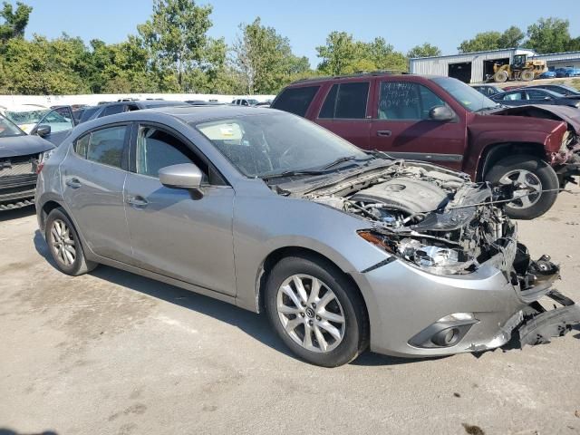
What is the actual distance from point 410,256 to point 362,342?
61cm

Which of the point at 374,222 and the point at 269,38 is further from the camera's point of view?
the point at 269,38

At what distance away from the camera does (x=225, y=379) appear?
10.6 feet

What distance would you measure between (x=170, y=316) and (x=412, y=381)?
210cm

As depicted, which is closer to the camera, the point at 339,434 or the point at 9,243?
the point at 339,434

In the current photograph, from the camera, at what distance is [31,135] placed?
30.1 feet

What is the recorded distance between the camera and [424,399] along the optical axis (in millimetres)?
2895

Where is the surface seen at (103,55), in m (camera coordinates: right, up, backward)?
(-18.62, 16.17, -49.69)

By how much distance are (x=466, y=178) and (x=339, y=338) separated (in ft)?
7.17

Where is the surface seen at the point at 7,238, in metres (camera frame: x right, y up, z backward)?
(-3.95, -0.30, -6.96)

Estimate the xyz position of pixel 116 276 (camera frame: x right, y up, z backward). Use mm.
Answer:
(-1829, -626, -5238)

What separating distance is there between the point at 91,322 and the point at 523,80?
5599 centimetres

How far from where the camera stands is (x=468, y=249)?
10.1 ft

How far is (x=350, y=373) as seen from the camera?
10.5 feet

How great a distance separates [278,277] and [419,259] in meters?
0.93

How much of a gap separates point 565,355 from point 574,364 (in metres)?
0.11

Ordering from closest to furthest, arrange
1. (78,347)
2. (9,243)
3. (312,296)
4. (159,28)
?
(312,296)
(78,347)
(9,243)
(159,28)

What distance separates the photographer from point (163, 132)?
4090 millimetres

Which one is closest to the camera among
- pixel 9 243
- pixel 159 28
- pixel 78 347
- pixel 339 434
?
pixel 339 434

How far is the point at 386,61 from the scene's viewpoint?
79688 mm

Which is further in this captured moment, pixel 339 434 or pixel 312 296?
pixel 312 296

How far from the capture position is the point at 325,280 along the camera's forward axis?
10.0 ft

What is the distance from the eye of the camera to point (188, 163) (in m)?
3.68
